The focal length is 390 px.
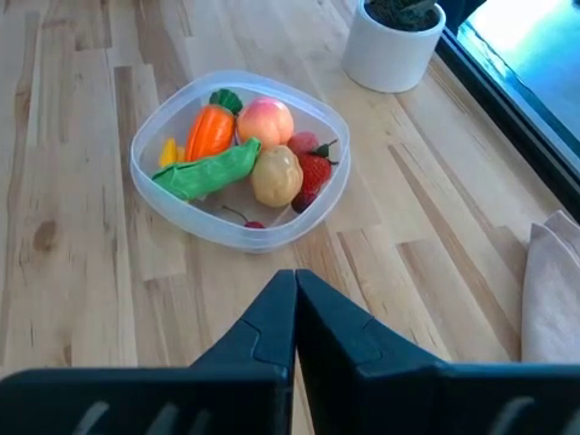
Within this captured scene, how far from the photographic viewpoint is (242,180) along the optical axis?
0.38 m

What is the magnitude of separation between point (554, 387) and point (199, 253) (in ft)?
1.00

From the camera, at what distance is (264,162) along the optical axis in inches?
13.42

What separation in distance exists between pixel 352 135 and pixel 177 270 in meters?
0.24

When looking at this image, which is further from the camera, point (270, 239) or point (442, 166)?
point (442, 166)

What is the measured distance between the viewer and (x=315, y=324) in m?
0.08

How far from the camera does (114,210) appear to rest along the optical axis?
1.099ft

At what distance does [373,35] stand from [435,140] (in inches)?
5.47

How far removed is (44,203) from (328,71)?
0.36m

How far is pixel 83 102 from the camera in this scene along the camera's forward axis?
40.9 cm

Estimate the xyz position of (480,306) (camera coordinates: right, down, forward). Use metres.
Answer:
(0.158, 0.074, 0.339)

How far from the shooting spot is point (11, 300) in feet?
0.91

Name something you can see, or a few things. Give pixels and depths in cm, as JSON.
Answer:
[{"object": "carrot", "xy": [209, 128], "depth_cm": 34.8}]

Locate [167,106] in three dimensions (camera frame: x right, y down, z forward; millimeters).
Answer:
(-123, -110, 383)

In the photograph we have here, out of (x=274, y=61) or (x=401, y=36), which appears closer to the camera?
(x=401, y=36)

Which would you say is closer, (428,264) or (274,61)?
(428,264)

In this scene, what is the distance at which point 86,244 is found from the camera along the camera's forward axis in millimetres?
313

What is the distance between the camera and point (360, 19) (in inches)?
18.24
